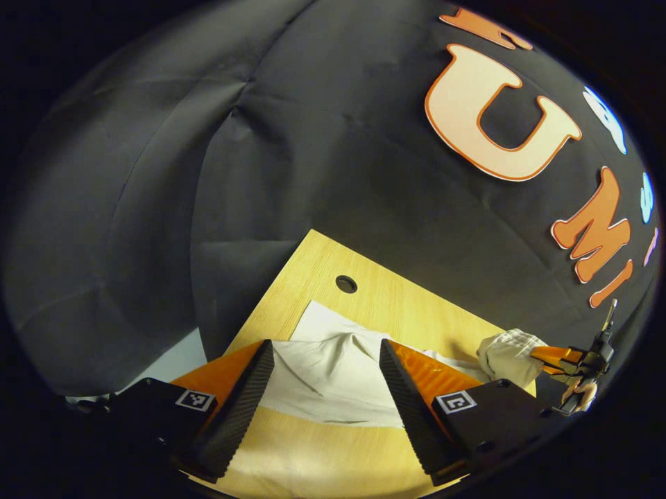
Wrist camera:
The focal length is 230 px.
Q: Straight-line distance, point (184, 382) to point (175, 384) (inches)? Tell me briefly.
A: distance from point (184, 382) to point (175, 384) is roughly 0.4 inches
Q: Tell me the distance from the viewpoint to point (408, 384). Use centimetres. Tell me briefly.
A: Point (408, 384) sits 8.3 centimetres from the camera.
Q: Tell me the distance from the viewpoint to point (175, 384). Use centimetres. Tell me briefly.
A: In this image, the depth of point (175, 384) is roughly 6.0 centimetres.
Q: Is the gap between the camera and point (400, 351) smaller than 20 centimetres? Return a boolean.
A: True
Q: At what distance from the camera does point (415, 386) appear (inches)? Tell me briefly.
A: Point (415, 386) is at a depth of 3.2 inches.
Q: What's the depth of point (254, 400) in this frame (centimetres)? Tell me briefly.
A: Point (254, 400) has a depth from the camera of 8.4 centimetres.
